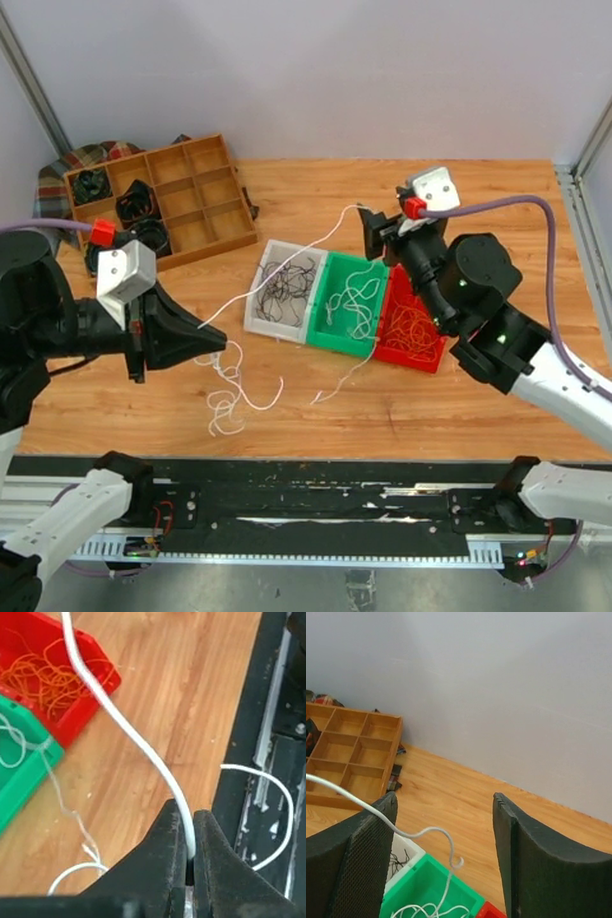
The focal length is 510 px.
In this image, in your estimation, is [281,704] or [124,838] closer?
[124,838]

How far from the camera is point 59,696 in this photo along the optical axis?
0.606 meters

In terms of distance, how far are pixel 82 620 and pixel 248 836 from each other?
37.4 centimetres

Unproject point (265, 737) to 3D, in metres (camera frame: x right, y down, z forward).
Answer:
(0.143, -0.035, 0.636)

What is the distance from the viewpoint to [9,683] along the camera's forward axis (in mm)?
621

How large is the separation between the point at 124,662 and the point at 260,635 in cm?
20.2

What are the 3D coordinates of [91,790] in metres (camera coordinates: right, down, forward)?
(-0.068, 0.029, 0.590)

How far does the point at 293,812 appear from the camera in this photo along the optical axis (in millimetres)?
587

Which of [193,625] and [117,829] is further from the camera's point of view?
[193,625]

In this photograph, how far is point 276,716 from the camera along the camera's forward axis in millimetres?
648

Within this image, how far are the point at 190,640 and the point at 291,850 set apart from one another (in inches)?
12.56

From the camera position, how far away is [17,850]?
55.4 centimetres

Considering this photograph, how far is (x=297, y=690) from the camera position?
2.171 ft

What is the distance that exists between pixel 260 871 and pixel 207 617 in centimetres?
37.5

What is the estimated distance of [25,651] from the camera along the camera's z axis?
2.156 ft

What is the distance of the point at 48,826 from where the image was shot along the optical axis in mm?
568

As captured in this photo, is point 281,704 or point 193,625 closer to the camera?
point 281,704

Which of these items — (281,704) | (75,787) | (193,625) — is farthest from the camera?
(193,625)

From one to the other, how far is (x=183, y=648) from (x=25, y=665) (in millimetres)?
213

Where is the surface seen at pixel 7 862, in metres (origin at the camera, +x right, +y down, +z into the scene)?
(-0.150, 0.102, 0.547)

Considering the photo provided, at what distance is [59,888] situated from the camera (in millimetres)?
534

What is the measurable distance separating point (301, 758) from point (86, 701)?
0.271m

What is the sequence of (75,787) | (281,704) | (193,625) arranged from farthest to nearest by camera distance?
(193,625)
(281,704)
(75,787)
